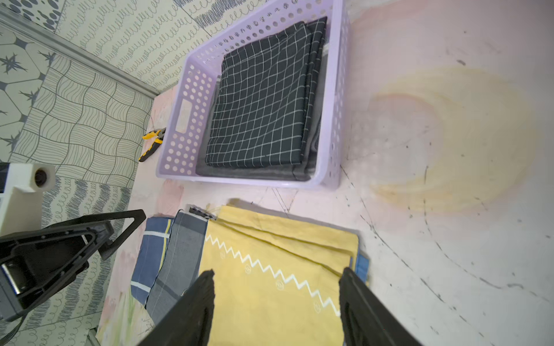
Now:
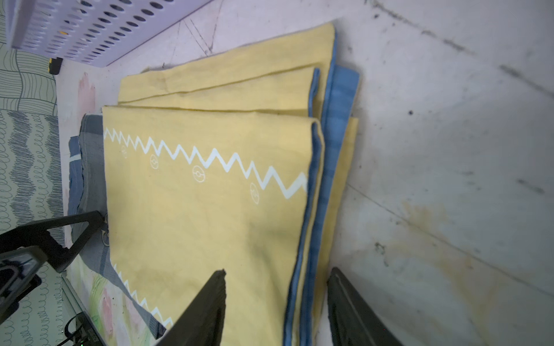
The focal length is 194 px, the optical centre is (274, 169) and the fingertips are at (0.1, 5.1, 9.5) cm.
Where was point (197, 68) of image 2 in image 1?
[283, 223]
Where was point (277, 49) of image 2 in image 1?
[331, 235]
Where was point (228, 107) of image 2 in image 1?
[304, 255]
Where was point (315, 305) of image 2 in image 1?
out of view
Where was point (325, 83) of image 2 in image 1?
[355, 264]
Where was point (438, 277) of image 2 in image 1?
out of view
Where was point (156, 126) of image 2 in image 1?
[254, 250]
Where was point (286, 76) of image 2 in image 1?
[337, 255]
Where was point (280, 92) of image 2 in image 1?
[334, 262]
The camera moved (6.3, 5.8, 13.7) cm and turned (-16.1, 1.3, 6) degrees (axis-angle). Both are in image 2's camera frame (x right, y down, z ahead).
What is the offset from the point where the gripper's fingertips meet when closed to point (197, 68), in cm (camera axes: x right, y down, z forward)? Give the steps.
Match in image 1: (283, 223)
Lens distortion: small, but non-square pixels can throw off triangulation
Estimated depth ~ 13.5 cm
Right of the camera ~ -5.3 cm
Down from the camera ~ -6.6 cm
From the fingertips = (right, down, depth) - fingertips = (-5.3, -6.6, 13.5) - (0.1, 5.1, 9.5) = (-5.4, -11.7, 4.0) cm
Between the fingers? no
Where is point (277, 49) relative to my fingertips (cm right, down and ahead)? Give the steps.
Match in image 1: (331, 235)
Lens distortion: small, but non-square pixels can throw off triangulation
Estimated depth ~ 10.3 cm
Right of the camera ~ 0.2 cm
Down from the camera ~ -6.0 cm
From the fingertips = (right, down, depth) - fingertips = (0.2, -6.0, 10.3) - (0.1, 5.1, 9.5) = (0.1, -11.1, 0.8) cm
Between the fingers? no
